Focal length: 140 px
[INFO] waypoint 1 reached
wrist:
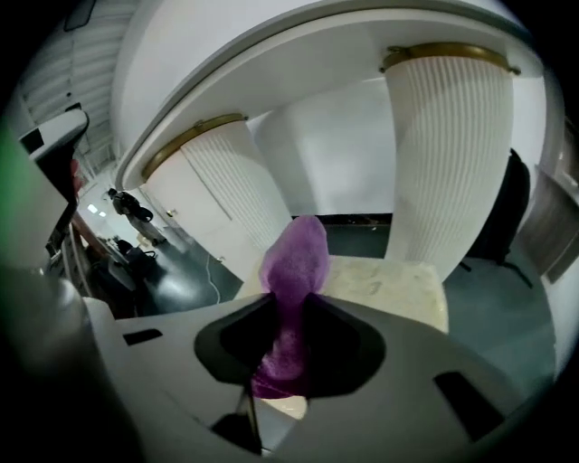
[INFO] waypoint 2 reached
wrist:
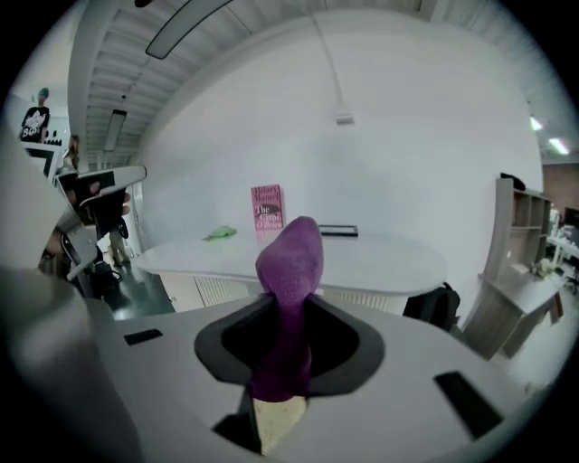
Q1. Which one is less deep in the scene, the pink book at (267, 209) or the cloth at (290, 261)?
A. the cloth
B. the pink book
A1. A.

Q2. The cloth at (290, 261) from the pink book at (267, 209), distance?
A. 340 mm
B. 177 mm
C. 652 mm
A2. C.

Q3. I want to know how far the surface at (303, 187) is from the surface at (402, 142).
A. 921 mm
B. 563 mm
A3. B.

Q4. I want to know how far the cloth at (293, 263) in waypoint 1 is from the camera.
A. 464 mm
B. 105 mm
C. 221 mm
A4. B.

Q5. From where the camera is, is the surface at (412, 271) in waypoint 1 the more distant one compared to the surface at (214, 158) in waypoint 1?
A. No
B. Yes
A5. A.

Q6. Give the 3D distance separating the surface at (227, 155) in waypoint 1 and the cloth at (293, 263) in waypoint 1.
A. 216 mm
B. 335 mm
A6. B.

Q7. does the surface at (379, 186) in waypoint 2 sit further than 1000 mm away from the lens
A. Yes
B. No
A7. B.

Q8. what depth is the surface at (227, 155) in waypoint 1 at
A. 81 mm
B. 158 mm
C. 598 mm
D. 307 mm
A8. D.

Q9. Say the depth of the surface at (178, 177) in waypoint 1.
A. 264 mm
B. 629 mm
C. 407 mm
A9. A.

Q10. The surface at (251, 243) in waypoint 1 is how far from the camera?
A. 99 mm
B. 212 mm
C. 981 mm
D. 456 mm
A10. D.

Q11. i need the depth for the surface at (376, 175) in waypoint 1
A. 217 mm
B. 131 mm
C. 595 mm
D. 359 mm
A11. C.

